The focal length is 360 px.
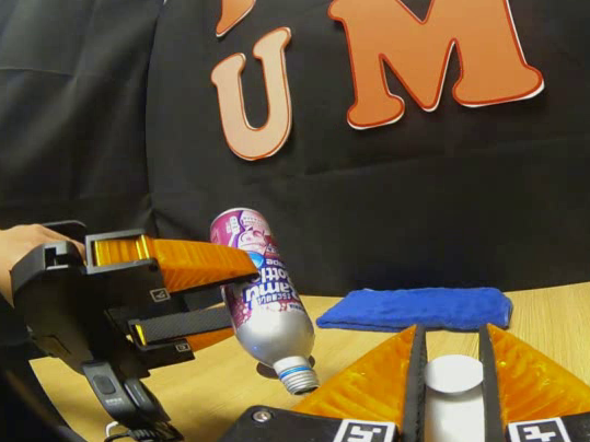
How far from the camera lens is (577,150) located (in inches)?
13.80

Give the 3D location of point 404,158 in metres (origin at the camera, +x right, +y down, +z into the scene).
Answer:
(0.178, -0.118, 0.540)

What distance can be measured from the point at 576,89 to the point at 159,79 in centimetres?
118.3

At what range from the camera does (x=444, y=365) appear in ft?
0.377

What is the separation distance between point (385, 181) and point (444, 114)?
166 millimetres

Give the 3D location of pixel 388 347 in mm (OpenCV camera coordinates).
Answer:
(34, 60, 133)

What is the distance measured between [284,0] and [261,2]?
82mm

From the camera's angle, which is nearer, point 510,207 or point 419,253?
point 510,207

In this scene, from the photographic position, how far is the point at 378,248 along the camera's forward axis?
0.630m

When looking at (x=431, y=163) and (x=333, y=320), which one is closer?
(x=431, y=163)

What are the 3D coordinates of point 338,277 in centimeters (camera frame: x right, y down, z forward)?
(8.6, 13.2, 71.7)

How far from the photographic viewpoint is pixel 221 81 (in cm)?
81.2

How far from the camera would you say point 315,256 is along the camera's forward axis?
29.06 inches

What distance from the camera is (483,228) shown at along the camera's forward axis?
487 mm

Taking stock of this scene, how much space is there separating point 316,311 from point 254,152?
402mm

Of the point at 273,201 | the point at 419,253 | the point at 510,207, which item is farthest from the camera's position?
the point at 273,201

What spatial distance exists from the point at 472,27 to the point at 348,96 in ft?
0.840

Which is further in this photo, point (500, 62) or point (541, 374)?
point (500, 62)

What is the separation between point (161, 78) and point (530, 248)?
1184 mm

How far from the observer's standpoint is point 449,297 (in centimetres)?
52.6

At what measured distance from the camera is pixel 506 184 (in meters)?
0.440

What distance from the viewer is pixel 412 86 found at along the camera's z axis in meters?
0.493

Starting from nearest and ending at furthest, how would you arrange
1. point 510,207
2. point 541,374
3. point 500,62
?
point 541,374 < point 500,62 < point 510,207
